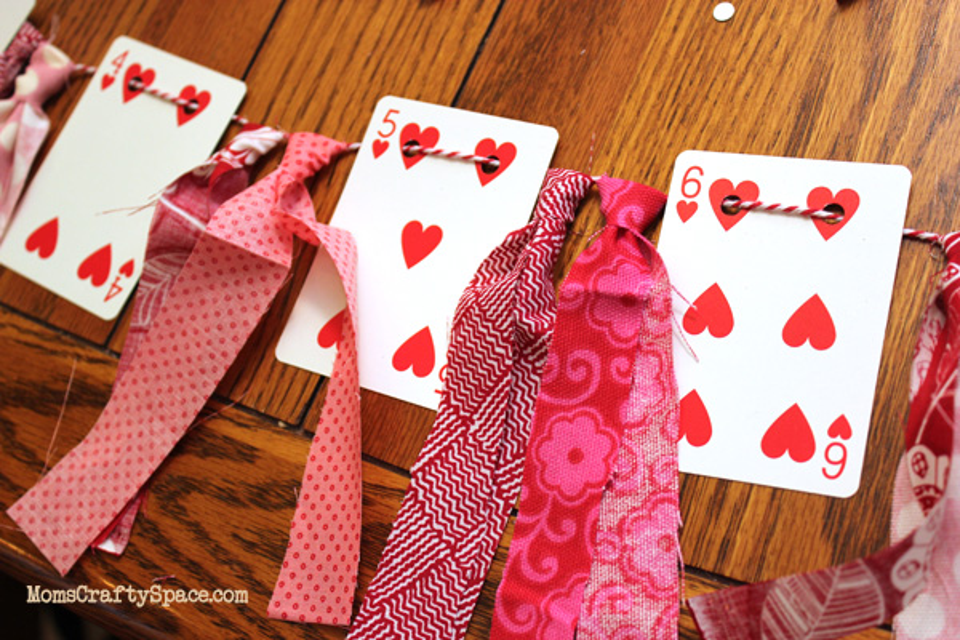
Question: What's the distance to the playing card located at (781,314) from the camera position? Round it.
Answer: 12 inches

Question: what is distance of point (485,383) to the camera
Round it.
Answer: 13 inches

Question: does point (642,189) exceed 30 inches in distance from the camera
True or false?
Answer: false

